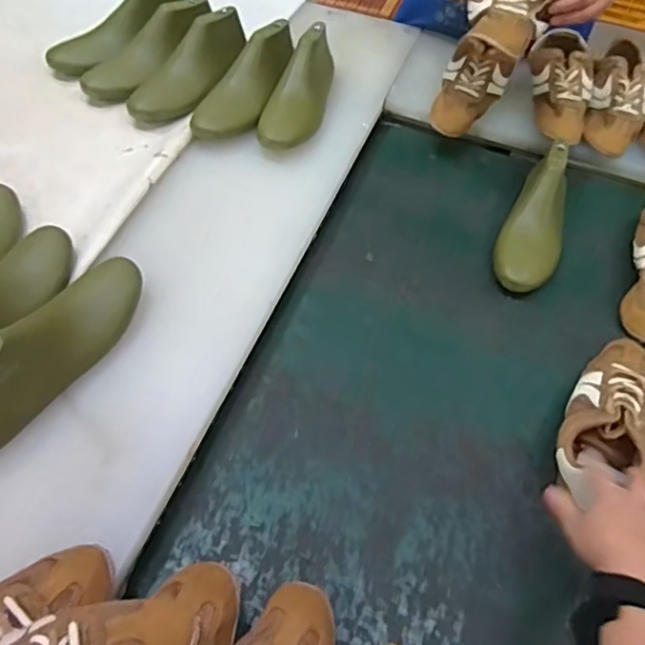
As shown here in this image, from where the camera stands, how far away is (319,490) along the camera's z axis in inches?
26.17

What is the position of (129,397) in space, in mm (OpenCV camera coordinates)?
(-213, 82, 662)

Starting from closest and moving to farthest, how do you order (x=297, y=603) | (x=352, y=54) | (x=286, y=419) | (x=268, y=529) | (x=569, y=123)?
(x=297, y=603) → (x=268, y=529) → (x=286, y=419) → (x=569, y=123) → (x=352, y=54)

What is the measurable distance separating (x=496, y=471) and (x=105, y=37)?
0.91 meters

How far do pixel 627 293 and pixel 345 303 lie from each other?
15.07 inches

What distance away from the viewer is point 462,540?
645 millimetres

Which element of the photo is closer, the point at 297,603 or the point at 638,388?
the point at 297,603

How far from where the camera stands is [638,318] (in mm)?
777

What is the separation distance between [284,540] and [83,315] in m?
0.33

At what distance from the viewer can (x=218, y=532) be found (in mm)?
637

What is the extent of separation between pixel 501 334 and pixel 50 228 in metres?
0.60

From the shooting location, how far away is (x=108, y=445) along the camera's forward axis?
639 millimetres

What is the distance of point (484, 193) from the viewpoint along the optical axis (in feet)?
3.02

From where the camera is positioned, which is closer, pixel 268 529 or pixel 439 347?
pixel 268 529

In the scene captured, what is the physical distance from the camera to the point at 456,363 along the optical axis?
29.36 inches

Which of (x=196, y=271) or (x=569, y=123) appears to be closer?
(x=196, y=271)

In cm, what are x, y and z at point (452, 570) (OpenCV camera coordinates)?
(13.3, 25.3, 62.6)

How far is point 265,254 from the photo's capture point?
2.596ft

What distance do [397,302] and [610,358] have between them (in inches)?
10.60

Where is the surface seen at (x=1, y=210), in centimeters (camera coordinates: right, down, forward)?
(-41.8, -14.7, 76.3)

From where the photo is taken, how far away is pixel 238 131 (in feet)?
2.91

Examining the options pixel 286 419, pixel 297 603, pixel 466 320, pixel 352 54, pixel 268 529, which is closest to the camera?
pixel 297 603

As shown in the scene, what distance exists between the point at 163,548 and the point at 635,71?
97.0cm
